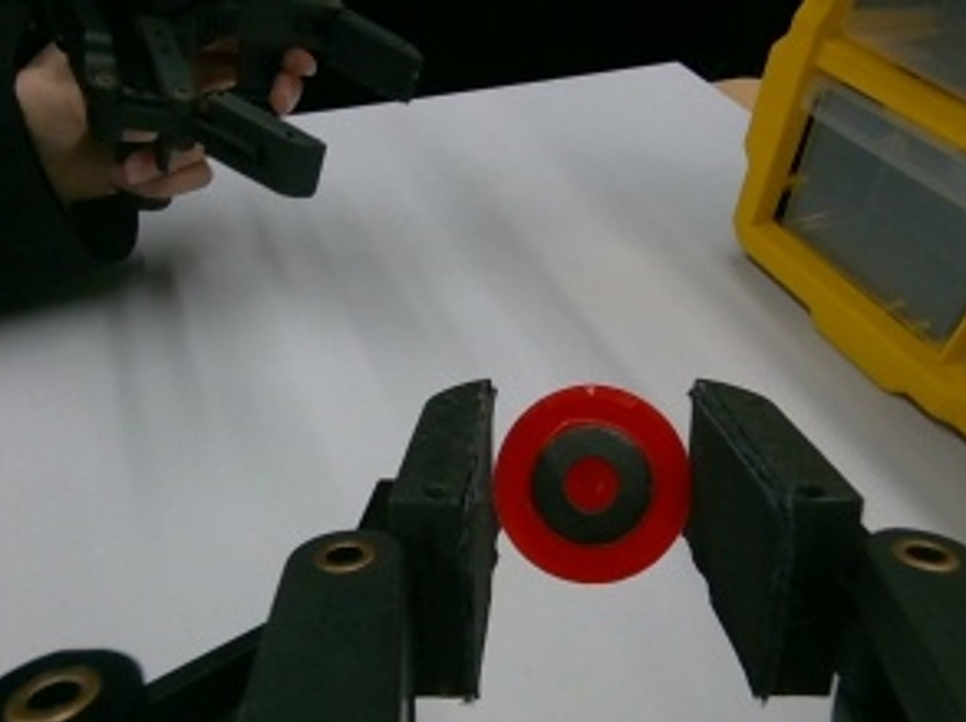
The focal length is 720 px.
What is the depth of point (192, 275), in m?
0.36
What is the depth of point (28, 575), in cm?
24.5
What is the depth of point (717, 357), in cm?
34.2
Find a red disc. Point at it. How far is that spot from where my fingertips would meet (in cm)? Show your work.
Where the fingertips would meet: at (589, 450), depth ~ 11.2 cm
Red disc: at (588, 403), depth ~ 9.3 cm
Ahead = object depth - fingertip depth = 9.3 - 11.2 = -1.9 cm
Right of the fingertips ~ -0.2 cm
Down from the fingertips ~ -0.7 cm
Total distance = sqrt(ahead**2 + right**2 + down**2) = sqrt((-1.9)**2 + (-0.2)**2 + (-0.7)**2) = 2.0 cm
